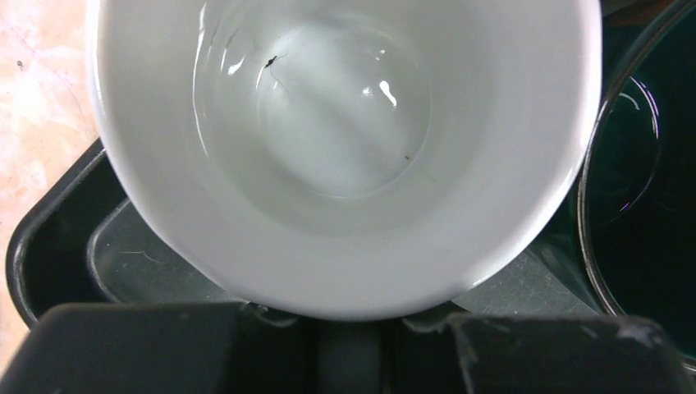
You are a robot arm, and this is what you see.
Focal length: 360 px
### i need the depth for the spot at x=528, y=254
16.0 centimeters

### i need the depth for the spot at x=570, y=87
6.3 centimeters

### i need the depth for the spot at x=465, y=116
9.6 centimeters

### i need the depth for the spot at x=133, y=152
6.9 centimeters

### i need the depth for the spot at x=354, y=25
12.2 centimeters

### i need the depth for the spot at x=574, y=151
6.2 centimeters

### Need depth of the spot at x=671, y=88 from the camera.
13.5 centimeters

